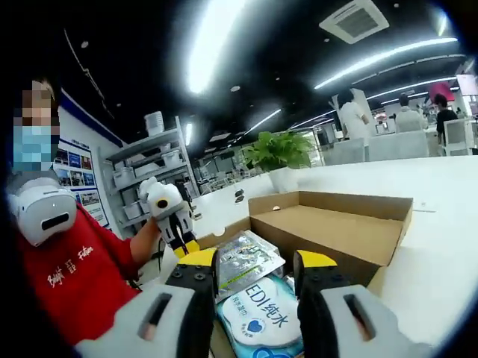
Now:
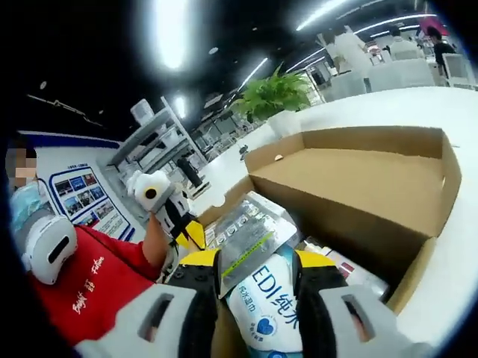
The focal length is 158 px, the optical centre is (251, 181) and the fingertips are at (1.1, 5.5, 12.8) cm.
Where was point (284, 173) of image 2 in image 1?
[279, 221]
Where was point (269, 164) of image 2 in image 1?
[268, 212]
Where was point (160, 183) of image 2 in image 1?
[173, 197]
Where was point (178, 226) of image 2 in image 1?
[179, 240]
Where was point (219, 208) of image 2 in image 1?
[218, 237]
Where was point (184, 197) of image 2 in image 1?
[189, 217]
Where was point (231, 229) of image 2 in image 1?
[228, 256]
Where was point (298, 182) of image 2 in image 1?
[290, 229]
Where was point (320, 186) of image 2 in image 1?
[307, 233]
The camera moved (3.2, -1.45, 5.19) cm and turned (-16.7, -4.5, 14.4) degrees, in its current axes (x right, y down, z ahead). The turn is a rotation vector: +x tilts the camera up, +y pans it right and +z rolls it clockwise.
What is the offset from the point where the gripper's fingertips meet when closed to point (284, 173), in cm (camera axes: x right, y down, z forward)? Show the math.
Match in image 1: (279, 221)
Lens distortion: too large to triangulate
Depth by eye ≈ 22.9 cm
Right of the camera = (x - centre x) · depth / focal length = (284 - 251) · 22.9 / 158 = 4.8 cm
Down from the camera = (y - centre y) · depth / focal length = (173 - 181) · 22.9 / 158 = -1.2 cm
Offset = (right, down, depth) - fingertips = (4.8, -1.2, 22.9) - (1.1, 5.5, 12.8) = (3.7, -6.7, 10.1) cm
Between the fingers? no
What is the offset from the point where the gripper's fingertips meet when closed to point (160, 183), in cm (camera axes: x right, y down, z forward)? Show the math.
Match in image 1: (173, 197)
Lens distortion: too large to triangulate
Depth by eye ≈ 24.6 cm
Right of the camera ≈ -16.1 cm
Down from the camera ≈ 0.3 cm
Offset = (right, down, depth) - fingertips = (-16.1, 0.3, 24.6) - (1.1, 5.5, 12.8) = (-17.2, -5.2, 11.8) cm
Between the fingers? no
